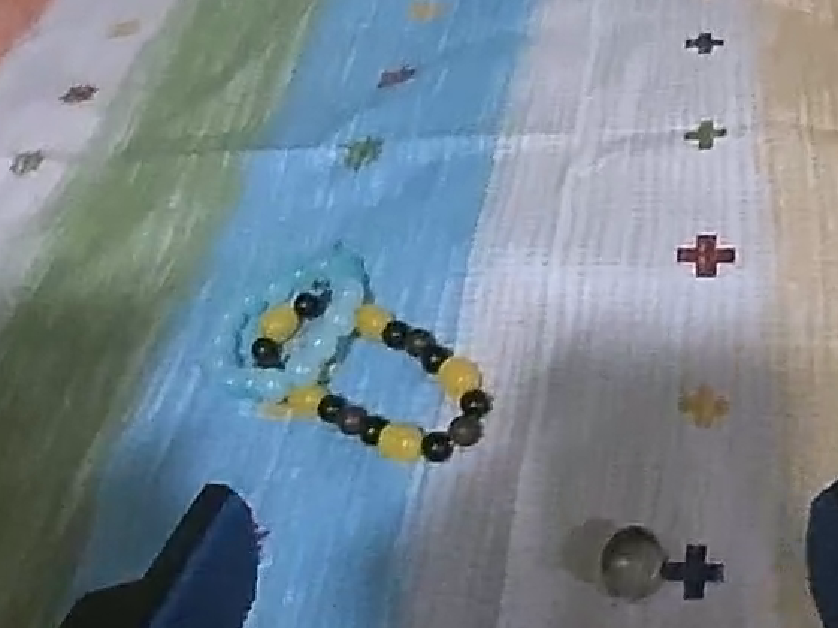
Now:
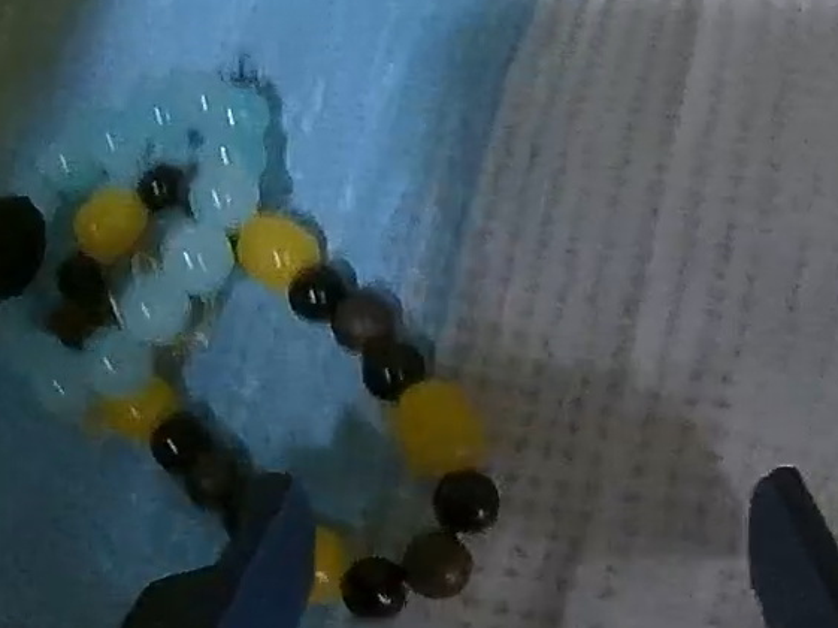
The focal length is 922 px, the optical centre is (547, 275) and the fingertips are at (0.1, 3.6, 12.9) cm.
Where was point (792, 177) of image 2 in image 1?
[606, 257]
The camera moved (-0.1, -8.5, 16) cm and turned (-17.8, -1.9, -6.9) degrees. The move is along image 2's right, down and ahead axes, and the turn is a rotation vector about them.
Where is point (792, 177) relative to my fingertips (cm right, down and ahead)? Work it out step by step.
Match in image 1: (606, 257)
Lens distortion: small
With the camera's turn undone = (606, 257) rotated by (17.8, 1.9, 6.9) degrees = (661, -31)
Shift in y = -31 - 177 = -208 px
Pixels from centre = -31 - 275 = -306 px
Depth = (focal length · move down - pixels from centre · move ahead) / shift = (922 · (-8.5) - (-306) · 16) / (-208) = (-7837 - (-4896)) / (-208) = -2941 / (-208) = 14.1 cm
Right of the camera ≈ 3.9 cm
Down from the camera ≈ -1.5 cm
From the fingertips = (right, down, depth) - fingertips = (3.9, -1.5, 14.1) - (0.1, 3.6, 12.9) = (3.8, -5.1, 1.2) cm
Between the fingers? no
